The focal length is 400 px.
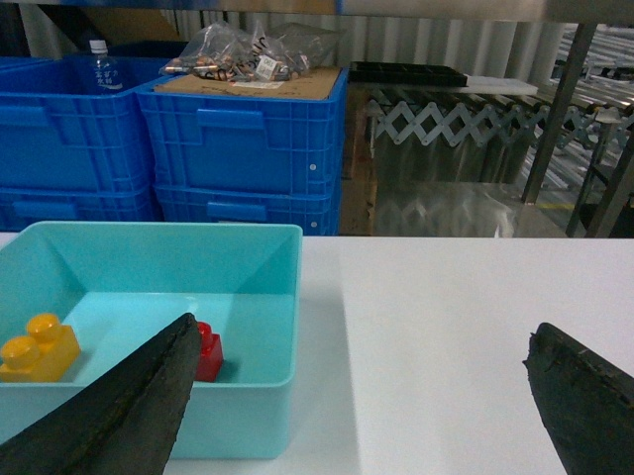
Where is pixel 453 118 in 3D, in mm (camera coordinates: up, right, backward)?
(495, 500, -1517)

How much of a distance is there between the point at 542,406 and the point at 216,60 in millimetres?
845

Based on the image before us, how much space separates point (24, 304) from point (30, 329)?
3.40 inches

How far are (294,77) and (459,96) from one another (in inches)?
38.50

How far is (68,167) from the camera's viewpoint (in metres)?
0.65

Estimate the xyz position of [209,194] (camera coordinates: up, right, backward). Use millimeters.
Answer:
(92, -196, -693)

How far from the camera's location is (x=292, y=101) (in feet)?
1.99

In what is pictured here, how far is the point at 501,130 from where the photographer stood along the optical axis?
153.9 centimetres

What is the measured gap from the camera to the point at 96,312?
0.48 metres

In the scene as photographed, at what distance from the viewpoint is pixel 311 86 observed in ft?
2.51

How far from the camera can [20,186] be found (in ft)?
2.20

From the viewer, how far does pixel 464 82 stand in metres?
1.56

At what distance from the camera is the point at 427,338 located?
1.530 ft

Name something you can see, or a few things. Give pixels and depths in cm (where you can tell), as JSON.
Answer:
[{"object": "shelf", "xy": [446, 9]}, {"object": "red block", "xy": [210, 352], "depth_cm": 37.9}, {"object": "folding metal gate", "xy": [446, 124], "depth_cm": 152.5}, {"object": "blue box", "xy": [294, 297]}]

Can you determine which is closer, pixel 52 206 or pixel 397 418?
pixel 397 418

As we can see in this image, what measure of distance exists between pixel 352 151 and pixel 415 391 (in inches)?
29.88

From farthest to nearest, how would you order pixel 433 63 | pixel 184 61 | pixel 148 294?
1. pixel 433 63
2. pixel 184 61
3. pixel 148 294

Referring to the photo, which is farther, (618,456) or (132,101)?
(132,101)
